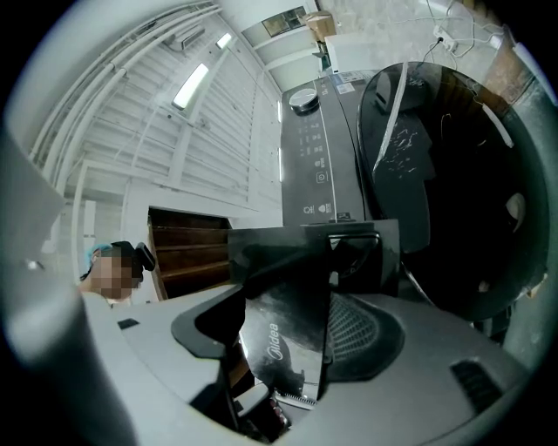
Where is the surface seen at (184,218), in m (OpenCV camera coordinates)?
(-1.282, -0.059, 1.513)

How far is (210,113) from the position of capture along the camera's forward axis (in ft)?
6.161

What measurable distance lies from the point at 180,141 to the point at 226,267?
5.931 feet

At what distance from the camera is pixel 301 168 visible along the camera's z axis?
0.217 m

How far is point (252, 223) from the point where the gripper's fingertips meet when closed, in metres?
2.037

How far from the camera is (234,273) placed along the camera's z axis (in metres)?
0.101

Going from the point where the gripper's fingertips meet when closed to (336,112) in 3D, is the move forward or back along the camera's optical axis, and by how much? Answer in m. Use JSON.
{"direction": "forward", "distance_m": 0.089}

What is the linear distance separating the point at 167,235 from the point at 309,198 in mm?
1642

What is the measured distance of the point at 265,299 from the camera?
91mm

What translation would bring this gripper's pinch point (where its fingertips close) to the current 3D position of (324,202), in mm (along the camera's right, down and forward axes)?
(73, -84, 92)

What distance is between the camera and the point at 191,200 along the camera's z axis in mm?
1460

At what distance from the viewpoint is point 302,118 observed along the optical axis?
8.83 inches

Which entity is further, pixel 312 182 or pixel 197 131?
pixel 197 131

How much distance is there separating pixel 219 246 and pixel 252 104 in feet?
12.947

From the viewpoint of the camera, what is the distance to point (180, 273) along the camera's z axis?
104.4cm

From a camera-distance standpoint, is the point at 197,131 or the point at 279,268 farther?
the point at 197,131

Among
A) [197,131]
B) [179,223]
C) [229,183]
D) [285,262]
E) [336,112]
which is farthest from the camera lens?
[229,183]

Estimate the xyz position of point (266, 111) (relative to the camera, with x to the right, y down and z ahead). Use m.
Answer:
(-0.512, -3.691, 3.592)

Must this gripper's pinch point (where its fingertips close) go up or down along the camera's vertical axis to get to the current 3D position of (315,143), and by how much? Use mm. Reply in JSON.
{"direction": "up", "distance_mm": 192}

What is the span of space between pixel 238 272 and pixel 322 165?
7.62 inches

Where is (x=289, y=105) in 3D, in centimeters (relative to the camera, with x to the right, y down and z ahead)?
(1.7, -27.2, 24.8)

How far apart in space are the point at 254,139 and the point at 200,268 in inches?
127.57

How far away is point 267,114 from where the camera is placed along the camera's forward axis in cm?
364.8

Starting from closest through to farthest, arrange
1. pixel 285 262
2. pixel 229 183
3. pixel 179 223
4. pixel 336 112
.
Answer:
pixel 285 262, pixel 336 112, pixel 179 223, pixel 229 183

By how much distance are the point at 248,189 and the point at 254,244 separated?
3.015m

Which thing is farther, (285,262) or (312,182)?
(312,182)

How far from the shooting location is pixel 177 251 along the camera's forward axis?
3.790 feet
